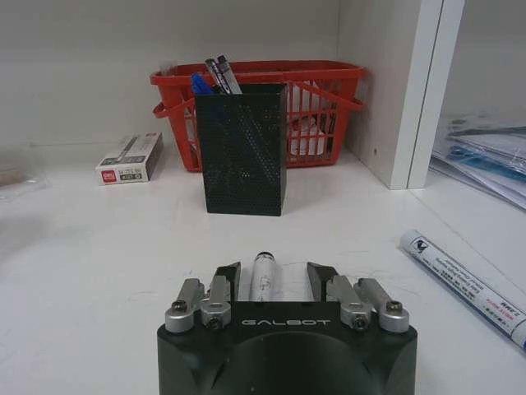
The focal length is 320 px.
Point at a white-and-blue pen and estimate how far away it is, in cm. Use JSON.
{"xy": [460, 284], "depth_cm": 19.6}
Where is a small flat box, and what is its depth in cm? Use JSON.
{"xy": [130, 157], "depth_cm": 39.3}
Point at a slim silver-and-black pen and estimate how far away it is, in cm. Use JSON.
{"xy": [263, 279], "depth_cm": 20.8}
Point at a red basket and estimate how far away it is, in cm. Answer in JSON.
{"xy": [320, 108], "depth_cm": 36.5}
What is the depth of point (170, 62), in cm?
48.9
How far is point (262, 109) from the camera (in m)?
0.253
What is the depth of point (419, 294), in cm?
20.6
